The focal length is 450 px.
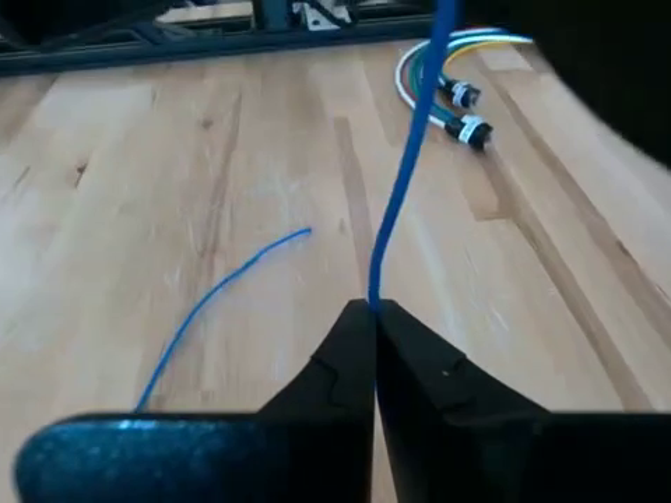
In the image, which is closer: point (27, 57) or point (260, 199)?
point (260, 199)

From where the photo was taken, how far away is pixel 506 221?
31.9 centimetres

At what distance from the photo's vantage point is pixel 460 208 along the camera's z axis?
1.083 ft

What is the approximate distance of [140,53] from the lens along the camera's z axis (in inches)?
20.67

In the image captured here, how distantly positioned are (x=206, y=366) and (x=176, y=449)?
23.1 centimetres

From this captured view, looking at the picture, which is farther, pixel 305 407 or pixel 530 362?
pixel 530 362

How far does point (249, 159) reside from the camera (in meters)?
0.387

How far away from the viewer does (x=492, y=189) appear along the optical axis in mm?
343

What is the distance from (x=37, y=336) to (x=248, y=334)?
13.1 centimetres

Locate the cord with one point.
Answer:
[408, 166]

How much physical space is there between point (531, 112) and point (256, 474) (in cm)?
44.9

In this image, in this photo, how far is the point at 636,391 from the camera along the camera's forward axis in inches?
9.04

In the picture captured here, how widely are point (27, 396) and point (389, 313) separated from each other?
24.3 centimetres

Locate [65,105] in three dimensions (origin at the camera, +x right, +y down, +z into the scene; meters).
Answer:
(-0.288, -0.155, 0.471)

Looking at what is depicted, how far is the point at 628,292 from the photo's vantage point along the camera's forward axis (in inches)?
10.68

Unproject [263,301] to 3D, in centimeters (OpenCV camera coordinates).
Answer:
(-4.5, 3.1, 28.2)

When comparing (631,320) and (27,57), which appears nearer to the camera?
(631,320)

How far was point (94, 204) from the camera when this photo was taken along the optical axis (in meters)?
0.355
